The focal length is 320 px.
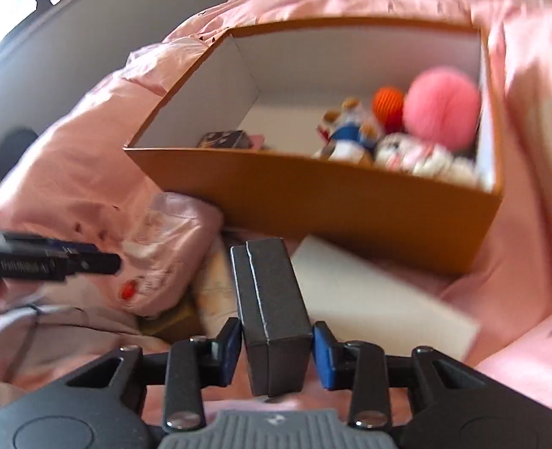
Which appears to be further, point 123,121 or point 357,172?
point 123,121

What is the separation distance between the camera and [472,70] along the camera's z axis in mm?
260

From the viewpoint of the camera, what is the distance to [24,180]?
285 millimetres

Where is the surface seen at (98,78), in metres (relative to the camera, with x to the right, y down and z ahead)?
(-0.866, -0.742, 1.282)

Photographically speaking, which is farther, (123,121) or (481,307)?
(123,121)

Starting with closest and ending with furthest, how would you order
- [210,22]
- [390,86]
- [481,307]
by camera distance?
[481,307]
[390,86]
[210,22]

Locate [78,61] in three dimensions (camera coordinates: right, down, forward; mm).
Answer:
(-934, -802, 1159)

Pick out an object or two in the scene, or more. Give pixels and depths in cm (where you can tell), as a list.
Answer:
- printed tube (215, 293): 27.9 cm
- dark grey box (271, 302)
- white flat box (381, 302): 20.8 cm

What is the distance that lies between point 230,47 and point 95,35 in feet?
4.534

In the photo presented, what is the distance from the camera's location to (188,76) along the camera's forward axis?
1.023 feet

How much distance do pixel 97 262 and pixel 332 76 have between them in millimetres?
327

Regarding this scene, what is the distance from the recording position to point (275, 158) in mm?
200

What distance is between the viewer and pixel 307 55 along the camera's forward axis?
34.7cm

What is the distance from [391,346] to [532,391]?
100 mm

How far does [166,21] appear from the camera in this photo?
4.922ft

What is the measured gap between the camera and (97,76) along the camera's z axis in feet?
4.180

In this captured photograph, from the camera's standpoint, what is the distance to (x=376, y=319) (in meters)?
0.203

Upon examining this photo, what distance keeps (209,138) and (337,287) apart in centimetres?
22.3
